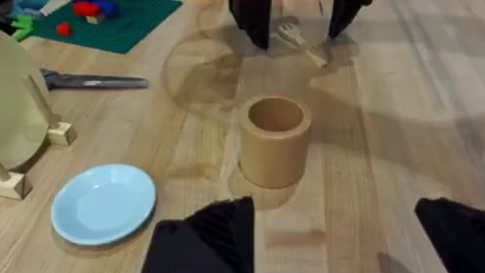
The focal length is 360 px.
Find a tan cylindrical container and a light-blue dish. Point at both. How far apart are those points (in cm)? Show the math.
Tan cylindrical container: at (276, 118), depth ≈ 30.6 cm
Light-blue dish: at (103, 205), depth ≈ 28.4 cm
Gap in the image plane ≈ 15.7 cm
Depth gap = 30.6 - 28.4 = 2.2 cm
Total distance = √(gap in the image plane² + depth gap²) = √(15.7² + 2.2²) = 15.9 cm
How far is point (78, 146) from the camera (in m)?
0.34
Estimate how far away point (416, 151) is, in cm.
33.6
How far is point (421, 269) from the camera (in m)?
0.25
